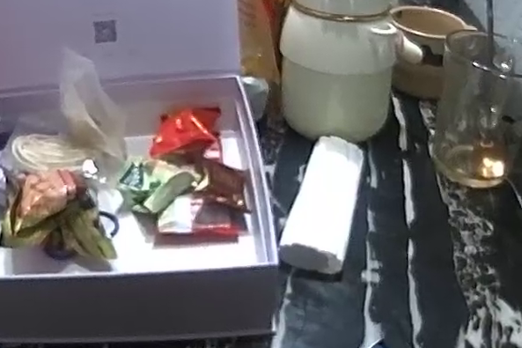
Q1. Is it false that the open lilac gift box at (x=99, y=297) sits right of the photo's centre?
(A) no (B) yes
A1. B

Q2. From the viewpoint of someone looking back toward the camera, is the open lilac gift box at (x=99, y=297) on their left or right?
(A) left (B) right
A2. B

